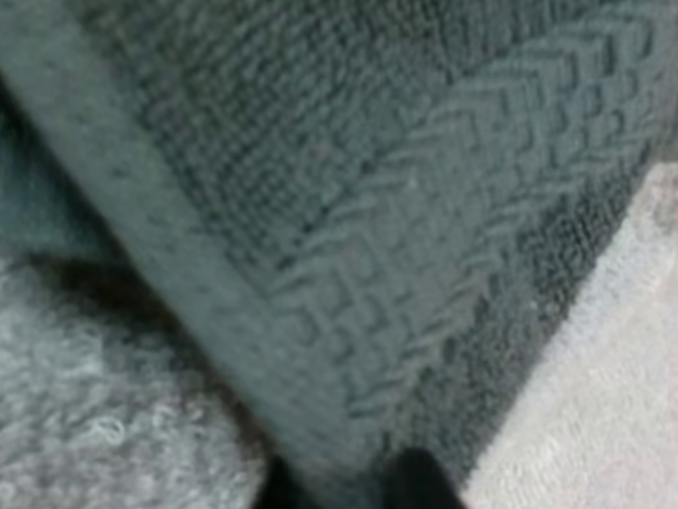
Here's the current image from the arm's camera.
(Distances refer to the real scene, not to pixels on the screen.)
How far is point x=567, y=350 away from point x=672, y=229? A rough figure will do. about 0.06 metres
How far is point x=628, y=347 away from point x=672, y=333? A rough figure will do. about 0.03 metres
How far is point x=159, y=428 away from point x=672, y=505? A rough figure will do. about 0.21 metres
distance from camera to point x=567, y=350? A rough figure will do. about 0.20 metres
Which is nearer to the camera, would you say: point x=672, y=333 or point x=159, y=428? point x=159, y=428
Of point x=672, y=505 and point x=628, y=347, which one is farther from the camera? point x=672, y=505
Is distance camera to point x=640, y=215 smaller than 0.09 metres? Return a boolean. false
